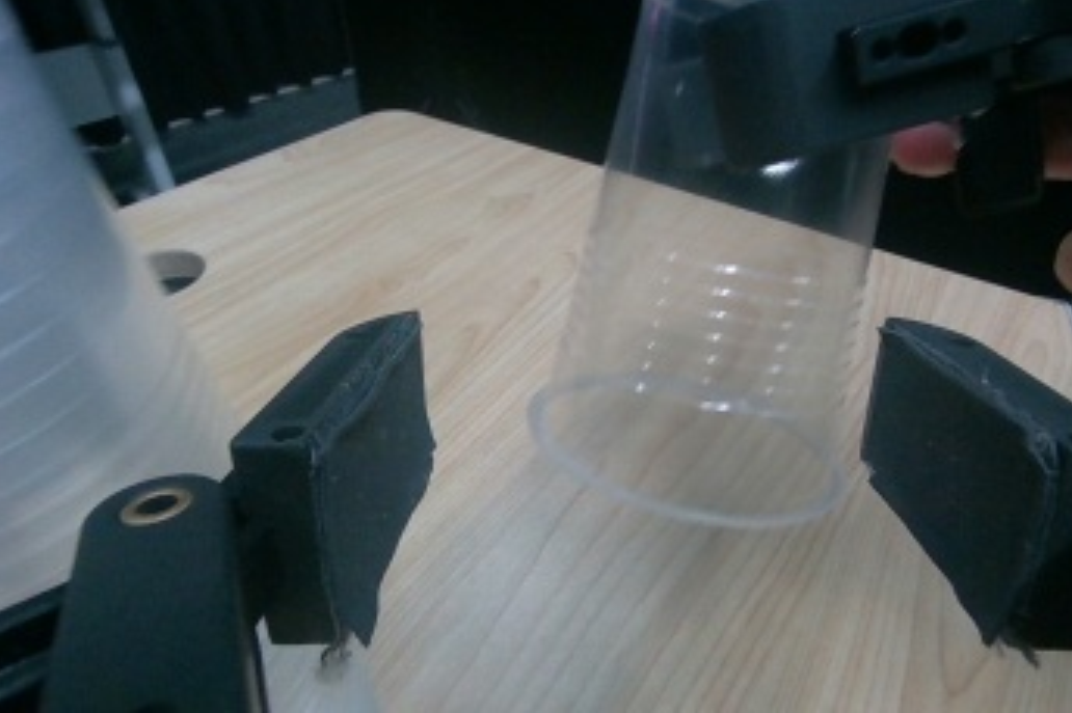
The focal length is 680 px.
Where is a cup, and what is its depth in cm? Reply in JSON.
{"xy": [637, 400], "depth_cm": 12.4}
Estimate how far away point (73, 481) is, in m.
0.082
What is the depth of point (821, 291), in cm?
11.5
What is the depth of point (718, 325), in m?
0.116
